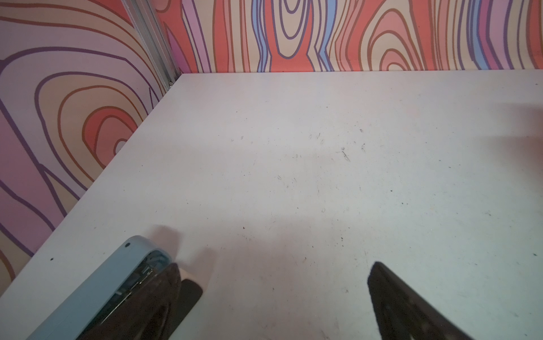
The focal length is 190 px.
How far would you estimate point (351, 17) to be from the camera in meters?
0.339

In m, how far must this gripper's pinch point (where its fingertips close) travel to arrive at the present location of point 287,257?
0.076

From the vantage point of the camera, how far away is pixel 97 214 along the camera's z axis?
0.204 meters

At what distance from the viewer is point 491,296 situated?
0.140 metres

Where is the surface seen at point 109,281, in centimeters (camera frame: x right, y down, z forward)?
(-11.3, 7.4, 13.1)

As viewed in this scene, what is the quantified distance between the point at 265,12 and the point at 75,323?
0.437 meters

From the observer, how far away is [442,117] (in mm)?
265

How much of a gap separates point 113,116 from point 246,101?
22.8cm

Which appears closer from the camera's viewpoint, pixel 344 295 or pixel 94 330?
pixel 94 330

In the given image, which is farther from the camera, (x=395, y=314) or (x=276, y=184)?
(x=276, y=184)

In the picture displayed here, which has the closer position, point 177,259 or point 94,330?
point 94,330

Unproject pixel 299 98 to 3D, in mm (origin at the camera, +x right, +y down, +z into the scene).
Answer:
(45, -107, 317)

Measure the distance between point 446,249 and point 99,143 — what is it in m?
0.459

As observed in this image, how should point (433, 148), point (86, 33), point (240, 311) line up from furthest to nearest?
point (86, 33) → point (433, 148) → point (240, 311)

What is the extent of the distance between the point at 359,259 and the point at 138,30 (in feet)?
1.635

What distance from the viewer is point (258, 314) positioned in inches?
5.60

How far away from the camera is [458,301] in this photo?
139mm

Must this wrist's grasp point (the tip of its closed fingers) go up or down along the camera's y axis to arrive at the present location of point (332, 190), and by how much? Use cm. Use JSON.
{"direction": "up", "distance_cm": 2.7}

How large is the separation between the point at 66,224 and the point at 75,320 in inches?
5.05

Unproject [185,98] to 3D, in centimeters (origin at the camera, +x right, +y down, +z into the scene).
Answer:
(-15.6, -11.6, 34.1)

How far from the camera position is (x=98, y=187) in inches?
8.94

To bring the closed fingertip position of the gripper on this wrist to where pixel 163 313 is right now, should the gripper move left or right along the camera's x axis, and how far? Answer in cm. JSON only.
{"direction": "left", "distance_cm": 4.7}

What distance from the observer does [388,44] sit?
359mm

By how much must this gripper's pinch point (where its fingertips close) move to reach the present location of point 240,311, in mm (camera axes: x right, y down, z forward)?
(-24, 51, 50)

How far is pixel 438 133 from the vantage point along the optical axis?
0.809 feet

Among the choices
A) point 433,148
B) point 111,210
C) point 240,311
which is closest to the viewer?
point 240,311

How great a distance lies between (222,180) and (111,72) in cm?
28.2
